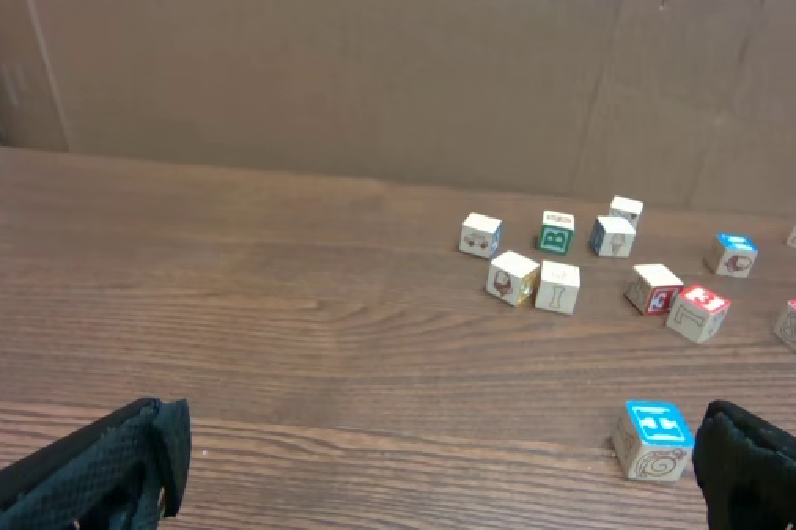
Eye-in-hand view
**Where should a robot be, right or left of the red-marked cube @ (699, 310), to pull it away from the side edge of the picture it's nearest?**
Left

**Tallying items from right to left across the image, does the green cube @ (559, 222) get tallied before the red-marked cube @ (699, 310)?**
No

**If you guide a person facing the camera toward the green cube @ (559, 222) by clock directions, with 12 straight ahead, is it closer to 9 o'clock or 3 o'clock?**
9 o'clock

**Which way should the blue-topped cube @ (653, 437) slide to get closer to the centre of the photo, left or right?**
Left

